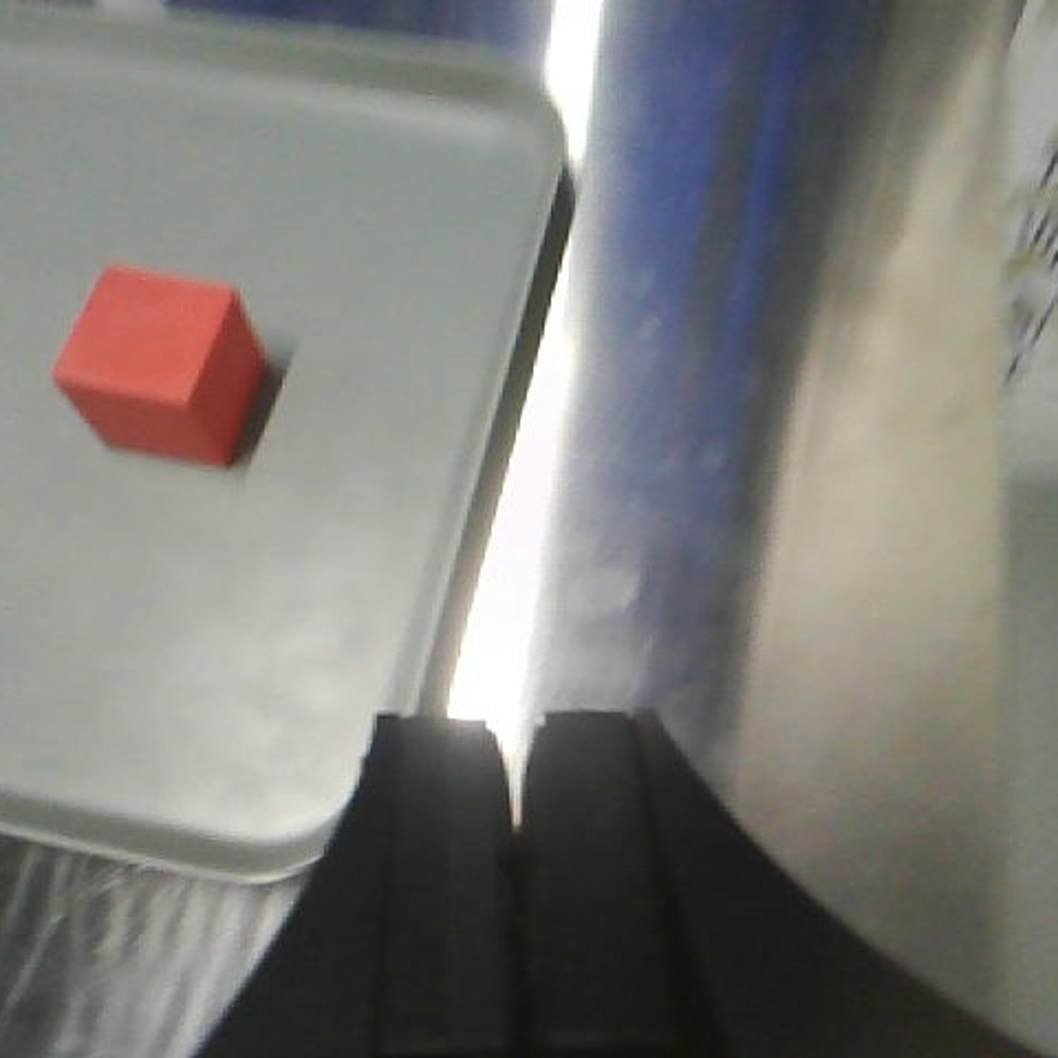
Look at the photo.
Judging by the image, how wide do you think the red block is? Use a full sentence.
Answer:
The real-world width of the red block is close to 48 mm.
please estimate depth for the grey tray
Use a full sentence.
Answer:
The distance from the camera to the grey tray is 278 mm.
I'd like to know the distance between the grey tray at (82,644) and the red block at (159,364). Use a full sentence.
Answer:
The segment joining the grey tray at (82,644) and the red block at (159,364) has a length of 74 mm.
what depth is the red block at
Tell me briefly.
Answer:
The red block sits 270 mm from the camera.
